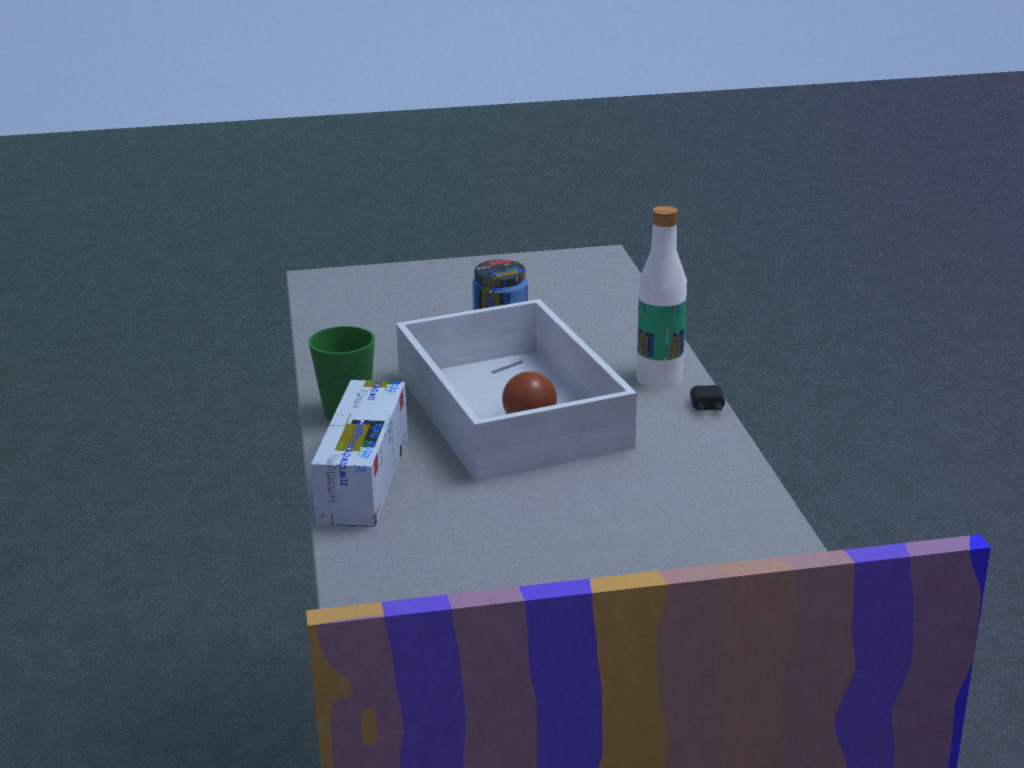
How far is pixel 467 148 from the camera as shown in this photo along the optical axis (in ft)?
18.928

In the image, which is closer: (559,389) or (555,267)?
(559,389)

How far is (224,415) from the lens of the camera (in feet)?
12.370

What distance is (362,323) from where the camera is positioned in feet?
6.803

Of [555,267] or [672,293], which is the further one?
[555,267]

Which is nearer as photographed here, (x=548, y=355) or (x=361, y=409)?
(x=361, y=409)

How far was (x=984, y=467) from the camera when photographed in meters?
3.471

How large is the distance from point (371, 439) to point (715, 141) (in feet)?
14.502

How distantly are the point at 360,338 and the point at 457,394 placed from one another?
0.180m

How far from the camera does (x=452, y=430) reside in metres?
1.728

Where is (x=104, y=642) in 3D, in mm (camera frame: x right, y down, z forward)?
(-809, 513, 2908)

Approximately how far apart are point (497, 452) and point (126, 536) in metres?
1.821

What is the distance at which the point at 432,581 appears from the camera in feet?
4.903

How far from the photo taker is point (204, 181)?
5457 mm

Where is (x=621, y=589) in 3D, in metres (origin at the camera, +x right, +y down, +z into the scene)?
(0.086, 0.161, 1.145)

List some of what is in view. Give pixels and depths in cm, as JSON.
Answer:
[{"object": "ball", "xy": [528, 392], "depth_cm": 174.5}, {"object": "bottle", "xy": [662, 307], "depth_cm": 182.5}]

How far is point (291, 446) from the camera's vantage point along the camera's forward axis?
3.617 metres

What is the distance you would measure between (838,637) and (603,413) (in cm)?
54.7
